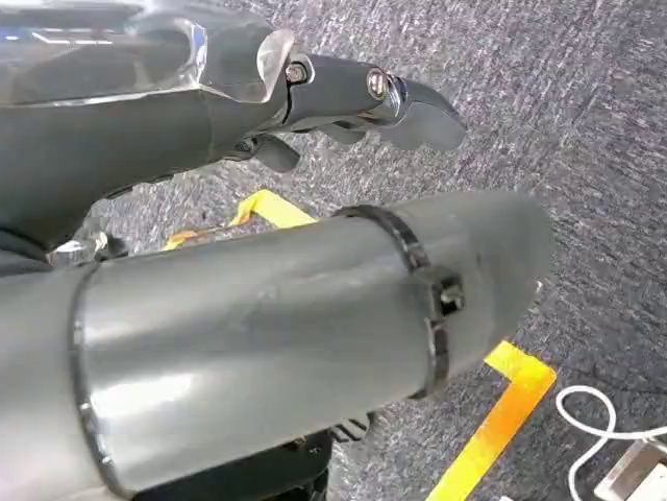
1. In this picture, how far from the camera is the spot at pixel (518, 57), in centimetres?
59.9 centimetres from the camera.
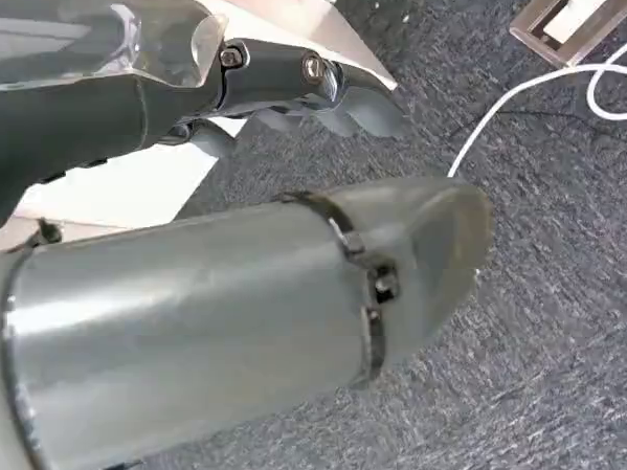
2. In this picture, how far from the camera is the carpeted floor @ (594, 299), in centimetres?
56.4 centimetres from the camera.
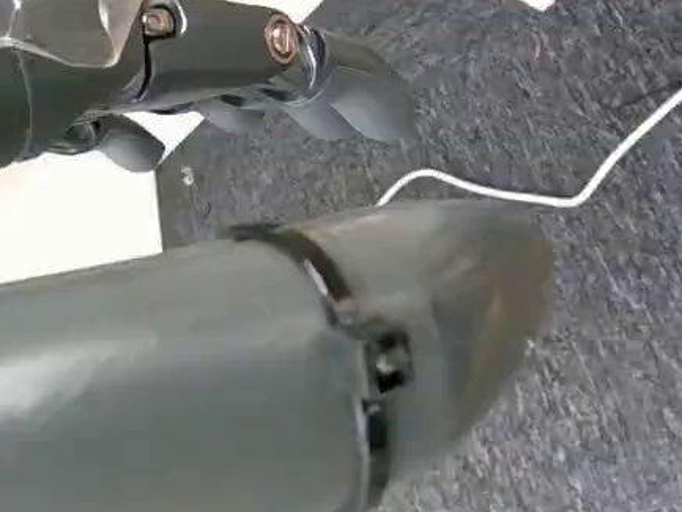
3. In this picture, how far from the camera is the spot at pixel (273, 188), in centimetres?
102.3 centimetres from the camera.
